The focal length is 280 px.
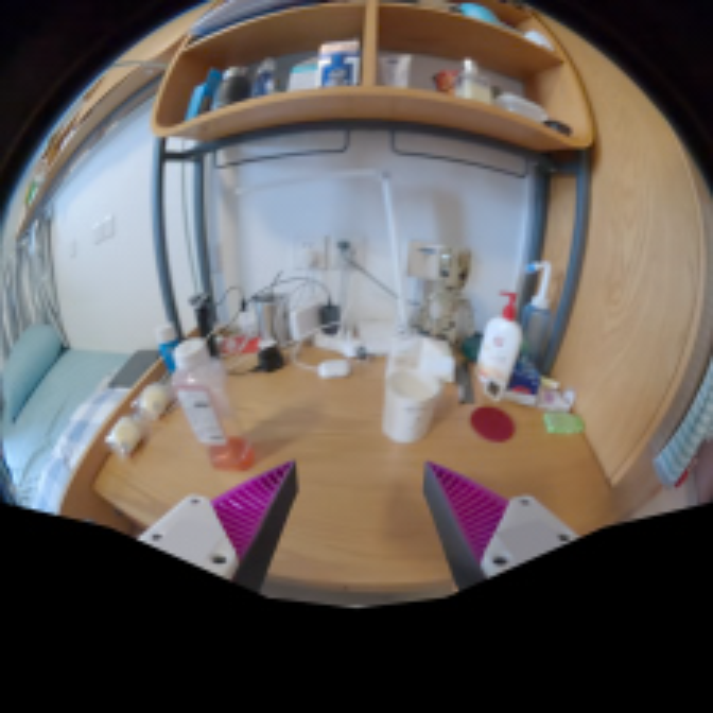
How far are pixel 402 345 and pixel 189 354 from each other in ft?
1.234

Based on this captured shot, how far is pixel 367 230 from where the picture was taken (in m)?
0.600

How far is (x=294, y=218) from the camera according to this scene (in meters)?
0.592

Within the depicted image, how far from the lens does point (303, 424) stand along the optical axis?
43.5 cm

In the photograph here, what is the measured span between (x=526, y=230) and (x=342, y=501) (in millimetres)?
699

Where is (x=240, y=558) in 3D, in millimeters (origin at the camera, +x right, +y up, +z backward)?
(-37, -65, -64)

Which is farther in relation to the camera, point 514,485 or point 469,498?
point 514,485

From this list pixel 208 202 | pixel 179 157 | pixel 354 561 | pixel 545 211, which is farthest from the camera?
pixel 208 202

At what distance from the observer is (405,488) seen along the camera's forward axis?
33.3 centimetres

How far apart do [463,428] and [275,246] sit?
1.893 ft

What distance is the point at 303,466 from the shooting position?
0.365 metres

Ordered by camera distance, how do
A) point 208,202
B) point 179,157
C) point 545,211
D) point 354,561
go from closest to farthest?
1. point 354,561
2. point 179,157
3. point 545,211
4. point 208,202

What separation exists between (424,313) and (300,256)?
0.321 m

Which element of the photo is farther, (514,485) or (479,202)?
(479,202)

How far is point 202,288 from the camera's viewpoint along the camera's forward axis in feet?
2.149

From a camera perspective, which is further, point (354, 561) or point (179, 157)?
point (179, 157)

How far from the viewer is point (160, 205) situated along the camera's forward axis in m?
0.392

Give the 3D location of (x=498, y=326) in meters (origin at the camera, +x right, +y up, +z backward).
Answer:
(0.259, 0.054, -0.465)

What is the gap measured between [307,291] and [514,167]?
622mm

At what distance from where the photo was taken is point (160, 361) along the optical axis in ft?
1.698

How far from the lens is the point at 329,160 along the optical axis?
1.701 feet

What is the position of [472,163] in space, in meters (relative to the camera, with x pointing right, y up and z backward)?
(0.223, 0.370, -0.406)

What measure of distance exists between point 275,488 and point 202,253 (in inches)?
27.04
